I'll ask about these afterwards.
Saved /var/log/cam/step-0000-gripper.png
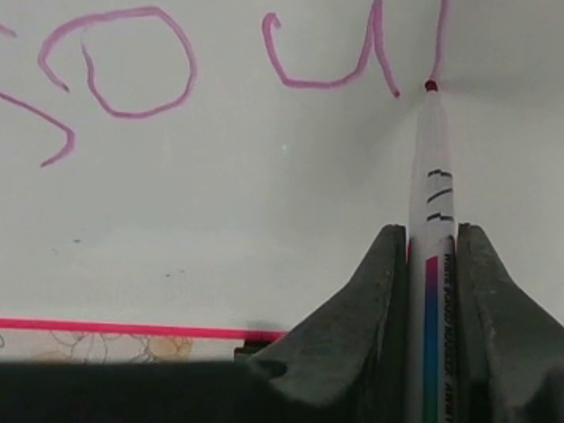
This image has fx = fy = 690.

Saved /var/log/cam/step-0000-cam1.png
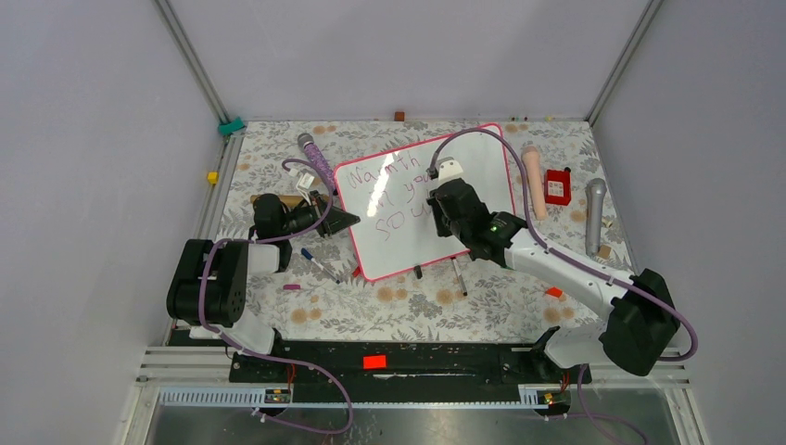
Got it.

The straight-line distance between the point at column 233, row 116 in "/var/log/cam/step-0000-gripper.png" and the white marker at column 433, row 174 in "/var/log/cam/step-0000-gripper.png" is 7.9cm.
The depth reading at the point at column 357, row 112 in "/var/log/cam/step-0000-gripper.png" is 20.0cm.
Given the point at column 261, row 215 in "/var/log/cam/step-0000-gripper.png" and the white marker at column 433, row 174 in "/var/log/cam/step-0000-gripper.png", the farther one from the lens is the point at column 261, row 215 in "/var/log/cam/step-0000-gripper.png".
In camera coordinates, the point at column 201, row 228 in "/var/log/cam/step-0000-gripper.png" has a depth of 25.0cm.
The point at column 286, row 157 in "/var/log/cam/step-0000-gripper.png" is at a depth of 21.8cm.
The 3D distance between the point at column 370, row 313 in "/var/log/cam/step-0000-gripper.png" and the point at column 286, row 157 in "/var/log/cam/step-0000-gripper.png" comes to 12.7cm.
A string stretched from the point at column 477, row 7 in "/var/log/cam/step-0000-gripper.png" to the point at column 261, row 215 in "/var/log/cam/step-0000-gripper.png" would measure 10.6cm.
